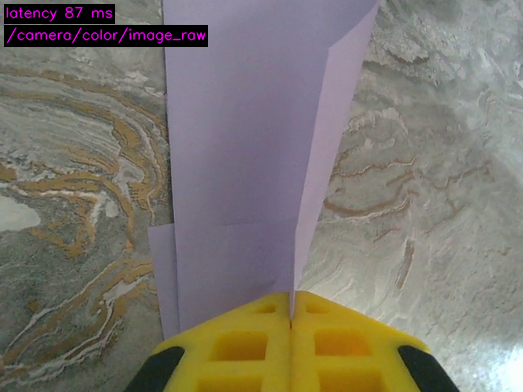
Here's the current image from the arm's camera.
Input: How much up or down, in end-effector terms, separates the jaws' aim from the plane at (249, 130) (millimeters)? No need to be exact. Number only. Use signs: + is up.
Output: 35
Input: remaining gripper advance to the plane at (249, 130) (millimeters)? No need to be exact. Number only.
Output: 53
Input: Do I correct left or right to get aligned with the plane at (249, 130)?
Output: left
